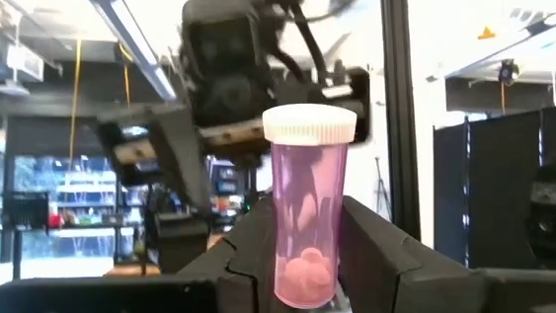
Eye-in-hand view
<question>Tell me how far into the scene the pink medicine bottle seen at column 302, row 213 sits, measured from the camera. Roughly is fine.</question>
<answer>9 centimeters</answer>
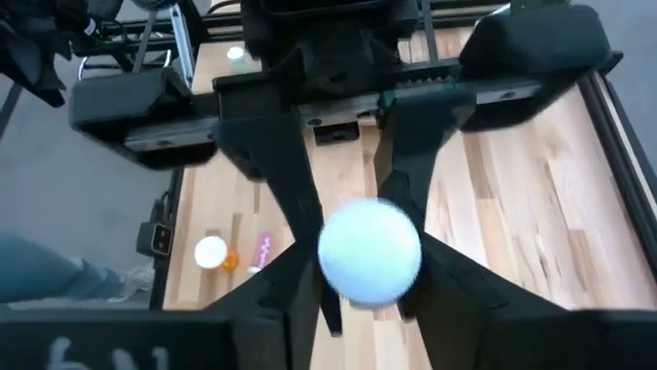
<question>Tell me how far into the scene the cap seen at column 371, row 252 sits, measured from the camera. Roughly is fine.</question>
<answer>8 centimeters</answer>
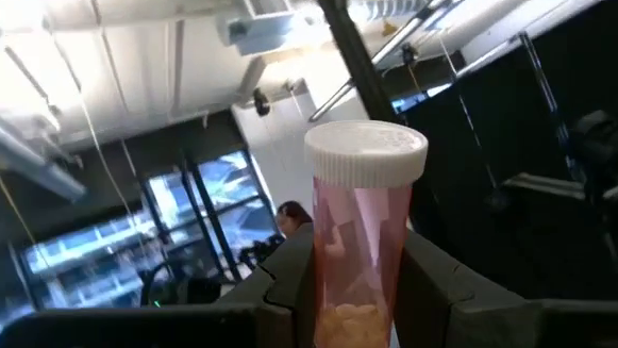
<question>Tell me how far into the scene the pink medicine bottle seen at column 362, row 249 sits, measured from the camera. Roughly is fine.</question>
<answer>8 centimeters</answer>
